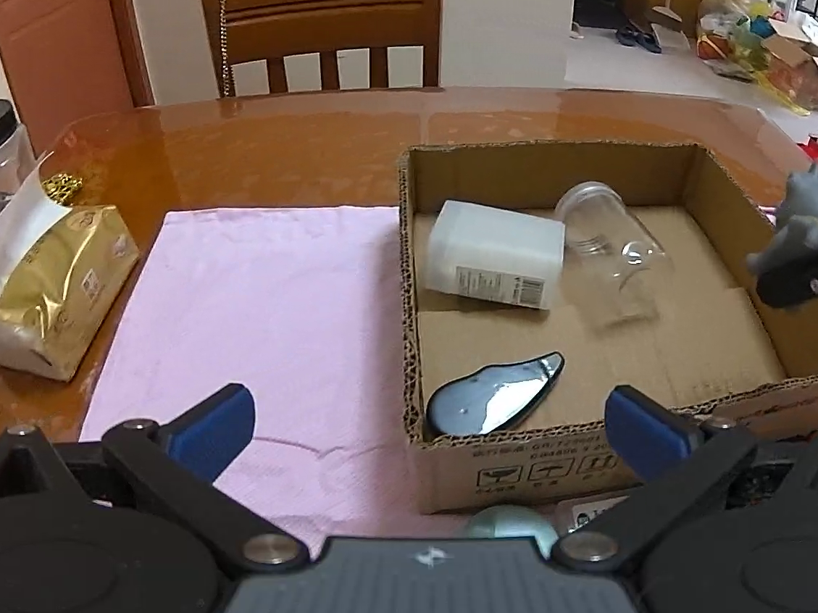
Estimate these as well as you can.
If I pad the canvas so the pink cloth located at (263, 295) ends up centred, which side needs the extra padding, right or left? left
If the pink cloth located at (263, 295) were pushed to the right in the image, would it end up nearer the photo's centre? yes
